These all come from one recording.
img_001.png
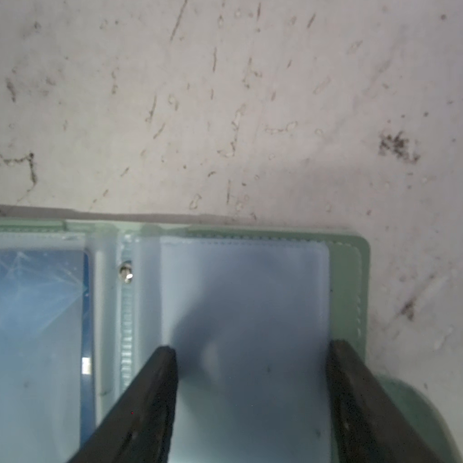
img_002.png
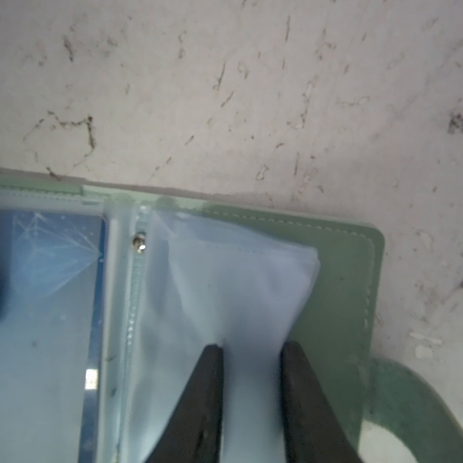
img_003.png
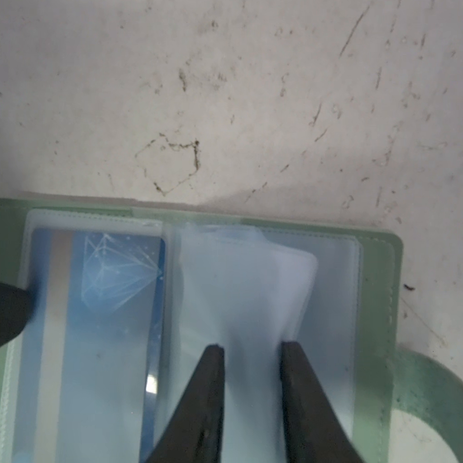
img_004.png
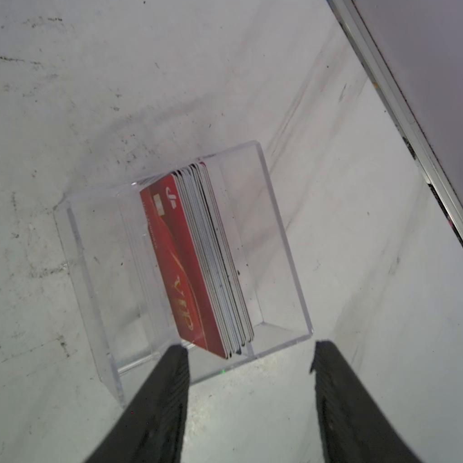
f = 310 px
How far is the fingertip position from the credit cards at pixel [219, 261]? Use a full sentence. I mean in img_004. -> Measured at the fingertips, my distance to the credit cards at pixel [219, 261] is 5.7 cm.
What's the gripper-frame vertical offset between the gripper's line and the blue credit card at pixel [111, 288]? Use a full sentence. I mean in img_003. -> In the wrist camera image, the vertical offset of the blue credit card at pixel [111, 288] from the gripper's pointing line is 0.2 cm up.
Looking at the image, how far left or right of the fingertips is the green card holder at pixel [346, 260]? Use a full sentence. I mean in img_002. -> The off-center distance of the green card holder at pixel [346, 260] from the gripper centerline is 3.2 cm to the right.
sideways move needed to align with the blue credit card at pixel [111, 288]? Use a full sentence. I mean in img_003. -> Relative to the jaws, the side-to-side position of the blue credit card at pixel [111, 288] is 5.4 cm to the left.
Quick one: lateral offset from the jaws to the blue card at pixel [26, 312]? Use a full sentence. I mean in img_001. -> The left/right gap between the gripper fingers and the blue card at pixel [26, 312] measures 8.0 cm to the left.
